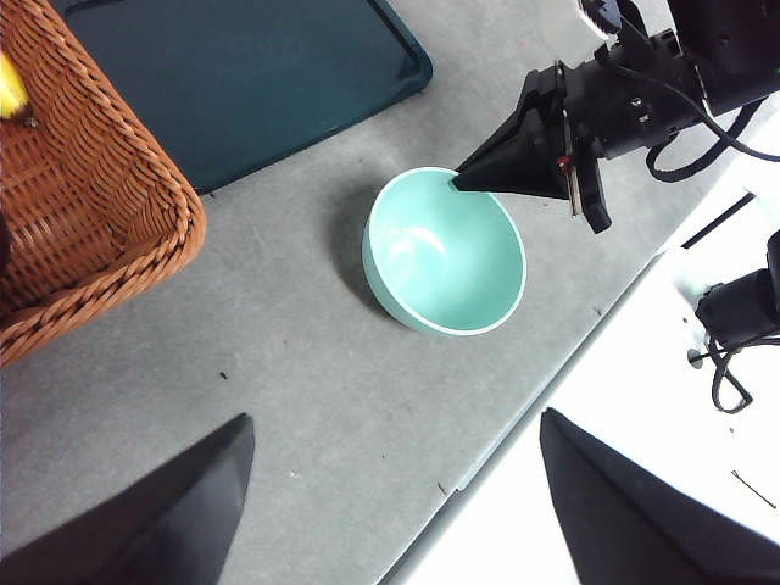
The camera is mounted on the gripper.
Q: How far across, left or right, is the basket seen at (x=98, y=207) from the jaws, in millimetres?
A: For the basket seen at (x=98, y=207): 176 millimetres to the left.
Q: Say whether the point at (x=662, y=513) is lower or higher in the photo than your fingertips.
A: In the photo, the point at (x=662, y=513) appears lower than the fingertips.
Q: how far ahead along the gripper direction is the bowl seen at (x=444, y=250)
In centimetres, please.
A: 31.1 centimetres forward.
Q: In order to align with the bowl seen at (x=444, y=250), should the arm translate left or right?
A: Hmm, right.
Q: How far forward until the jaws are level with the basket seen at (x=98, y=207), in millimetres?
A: The basket seen at (x=98, y=207): 216 millimetres.
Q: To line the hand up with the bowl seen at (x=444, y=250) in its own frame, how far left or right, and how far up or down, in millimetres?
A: Aligning the claw with the bowl seen at (x=444, y=250) in the end effector's frame takes 34 millimetres to the right and 49 millimetres down.
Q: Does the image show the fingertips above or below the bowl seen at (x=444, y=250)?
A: In the image, the fingertips are below the bowl seen at (x=444, y=250).
